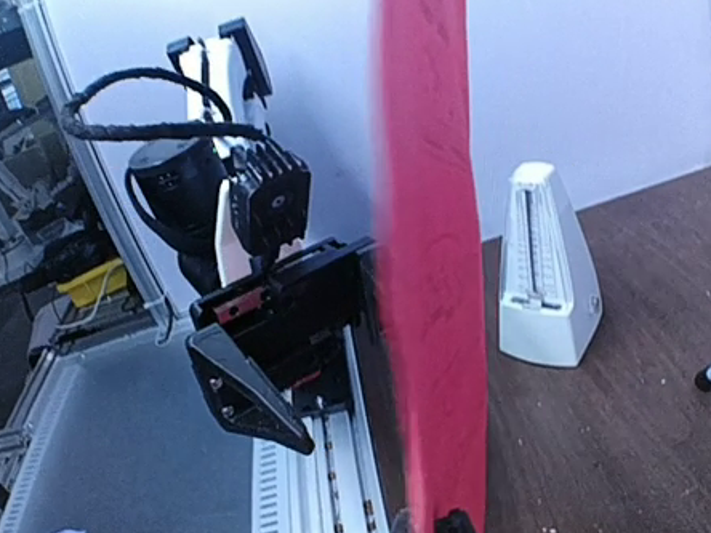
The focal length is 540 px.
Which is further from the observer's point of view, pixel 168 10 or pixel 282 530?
pixel 168 10

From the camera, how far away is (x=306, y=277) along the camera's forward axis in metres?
0.30

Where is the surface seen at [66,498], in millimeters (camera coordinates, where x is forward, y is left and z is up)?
(566, 361, -283)

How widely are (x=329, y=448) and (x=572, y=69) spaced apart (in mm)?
629

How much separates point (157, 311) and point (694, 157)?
3.120 feet

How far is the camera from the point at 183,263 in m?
0.37

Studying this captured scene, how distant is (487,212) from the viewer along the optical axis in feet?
2.71

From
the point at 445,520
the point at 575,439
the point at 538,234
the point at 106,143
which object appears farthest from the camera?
the point at 106,143

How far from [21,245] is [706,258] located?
128.3 cm

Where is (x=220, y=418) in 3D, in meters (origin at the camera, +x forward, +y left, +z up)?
(0.282, 0.074, -0.082)

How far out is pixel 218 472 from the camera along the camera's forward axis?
54.6 centimetres

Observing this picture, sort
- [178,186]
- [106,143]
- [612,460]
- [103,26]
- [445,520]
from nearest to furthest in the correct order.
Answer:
[445,520] < [178,186] < [612,460] < [103,26] < [106,143]

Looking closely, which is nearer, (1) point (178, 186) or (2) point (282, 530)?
(1) point (178, 186)

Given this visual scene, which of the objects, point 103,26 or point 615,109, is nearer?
point 103,26

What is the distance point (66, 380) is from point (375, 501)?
1.939ft

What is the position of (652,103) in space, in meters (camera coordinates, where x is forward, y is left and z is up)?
(0.765, -0.481, 0.267)

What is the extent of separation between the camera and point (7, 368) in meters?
2.46

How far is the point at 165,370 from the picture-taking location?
742 mm

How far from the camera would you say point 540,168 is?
18.95 inches

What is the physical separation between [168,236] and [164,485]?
0.35 m

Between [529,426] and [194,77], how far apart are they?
1.540 feet

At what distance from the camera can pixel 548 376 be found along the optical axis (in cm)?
52.6

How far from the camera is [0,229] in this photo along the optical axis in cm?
112.3
